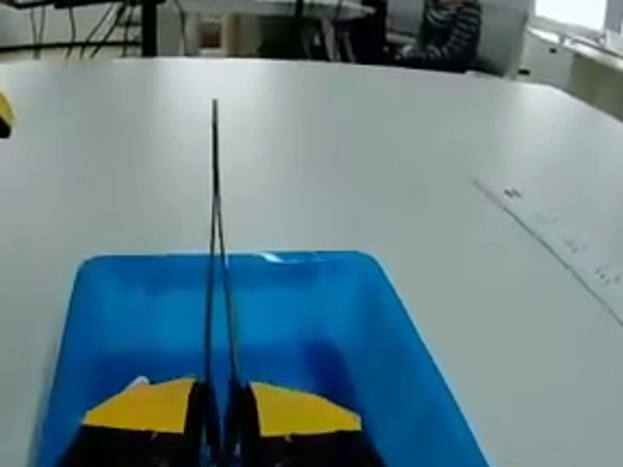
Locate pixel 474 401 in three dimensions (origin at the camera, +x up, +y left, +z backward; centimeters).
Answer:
(-8.0, -8.0, -19.9)

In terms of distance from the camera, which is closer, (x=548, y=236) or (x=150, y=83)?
(x=548, y=236)

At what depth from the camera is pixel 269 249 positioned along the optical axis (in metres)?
0.281

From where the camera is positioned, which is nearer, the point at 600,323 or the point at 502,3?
the point at 600,323

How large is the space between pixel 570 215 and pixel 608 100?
292.1 centimetres

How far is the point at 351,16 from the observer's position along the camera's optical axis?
2106 mm

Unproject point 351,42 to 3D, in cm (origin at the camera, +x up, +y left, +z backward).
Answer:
(102.6, -24.5, -233.0)

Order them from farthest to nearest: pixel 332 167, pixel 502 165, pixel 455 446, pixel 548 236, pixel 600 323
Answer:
1. pixel 502 165
2. pixel 332 167
3. pixel 548 236
4. pixel 600 323
5. pixel 455 446

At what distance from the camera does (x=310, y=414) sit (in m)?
0.098

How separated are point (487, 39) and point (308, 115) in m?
1.952

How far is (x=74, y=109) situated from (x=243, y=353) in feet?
1.274

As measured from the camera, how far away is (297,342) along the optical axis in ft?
0.683

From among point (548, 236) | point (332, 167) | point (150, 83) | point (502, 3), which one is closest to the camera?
point (548, 236)

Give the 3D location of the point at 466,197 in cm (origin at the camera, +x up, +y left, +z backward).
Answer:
(2.8, -13.5, -38.0)

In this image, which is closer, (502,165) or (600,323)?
(600,323)

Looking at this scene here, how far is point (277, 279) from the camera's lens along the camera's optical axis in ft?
0.626

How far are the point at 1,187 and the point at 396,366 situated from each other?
12.06 inches

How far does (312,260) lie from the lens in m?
0.191

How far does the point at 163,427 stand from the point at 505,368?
191 mm

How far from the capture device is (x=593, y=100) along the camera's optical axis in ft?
8.375

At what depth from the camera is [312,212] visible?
12.78 inches

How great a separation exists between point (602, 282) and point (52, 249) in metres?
0.379

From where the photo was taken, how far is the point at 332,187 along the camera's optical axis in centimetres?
36.4
